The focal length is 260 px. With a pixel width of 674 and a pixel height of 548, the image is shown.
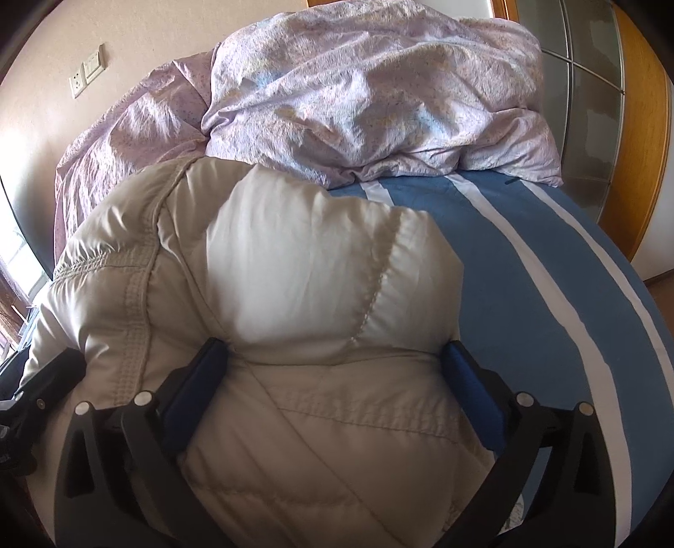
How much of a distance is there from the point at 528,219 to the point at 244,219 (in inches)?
12.18

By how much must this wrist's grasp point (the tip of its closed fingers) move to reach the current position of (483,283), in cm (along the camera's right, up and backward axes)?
(12.2, 3.0, -6.3)

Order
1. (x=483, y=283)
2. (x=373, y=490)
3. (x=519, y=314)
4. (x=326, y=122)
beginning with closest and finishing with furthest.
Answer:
(x=373, y=490) < (x=519, y=314) < (x=483, y=283) < (x=326, y=122)

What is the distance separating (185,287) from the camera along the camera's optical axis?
103mm

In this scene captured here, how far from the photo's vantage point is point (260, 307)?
9.4cm

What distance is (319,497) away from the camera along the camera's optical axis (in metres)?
0.060

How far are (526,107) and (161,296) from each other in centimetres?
50.9

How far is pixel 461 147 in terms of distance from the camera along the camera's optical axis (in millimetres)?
309

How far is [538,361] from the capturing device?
0.133 meters

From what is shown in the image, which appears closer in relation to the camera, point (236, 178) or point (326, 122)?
point (236, 178)

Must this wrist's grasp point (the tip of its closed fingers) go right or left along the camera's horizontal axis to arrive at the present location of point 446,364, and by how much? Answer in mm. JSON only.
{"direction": "right", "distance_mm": 44}

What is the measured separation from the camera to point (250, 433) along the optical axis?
0.075m

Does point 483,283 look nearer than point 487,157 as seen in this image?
Yes

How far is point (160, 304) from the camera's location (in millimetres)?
96

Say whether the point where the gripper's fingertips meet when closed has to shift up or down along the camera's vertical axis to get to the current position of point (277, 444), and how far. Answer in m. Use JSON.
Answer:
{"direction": "down", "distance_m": 0.021}

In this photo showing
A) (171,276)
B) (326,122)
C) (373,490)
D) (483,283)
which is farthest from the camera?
(326,122)

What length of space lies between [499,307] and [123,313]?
241 mm

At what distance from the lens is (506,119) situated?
0.264 metres

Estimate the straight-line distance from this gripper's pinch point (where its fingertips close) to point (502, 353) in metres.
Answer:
0.116

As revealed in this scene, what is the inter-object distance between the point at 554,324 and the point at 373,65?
33.2 cm

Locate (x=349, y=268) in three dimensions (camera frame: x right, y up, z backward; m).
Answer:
(0.005, 0.002, -0.089)

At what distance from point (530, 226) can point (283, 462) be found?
1.046 ft

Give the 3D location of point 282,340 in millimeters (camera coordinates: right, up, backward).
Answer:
(-20, -24, -93)

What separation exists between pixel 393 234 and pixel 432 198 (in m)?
0.243

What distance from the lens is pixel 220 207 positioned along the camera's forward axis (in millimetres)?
112

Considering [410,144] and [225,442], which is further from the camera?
[410,144]

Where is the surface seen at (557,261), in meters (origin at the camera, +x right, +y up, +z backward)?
(0.227, 0.014, -0.192)
